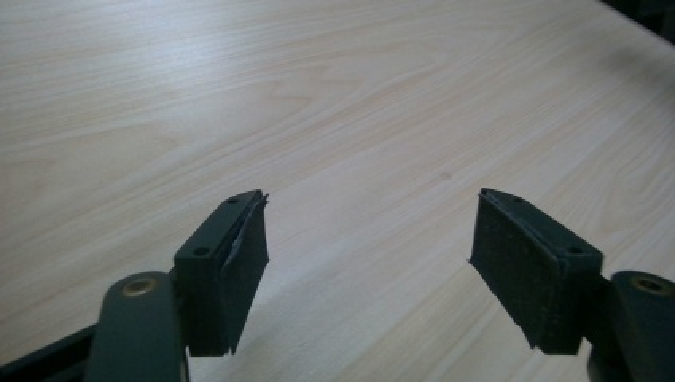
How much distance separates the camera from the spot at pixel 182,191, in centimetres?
16.1
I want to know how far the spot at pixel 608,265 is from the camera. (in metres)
0.184
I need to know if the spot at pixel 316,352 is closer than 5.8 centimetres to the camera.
No.
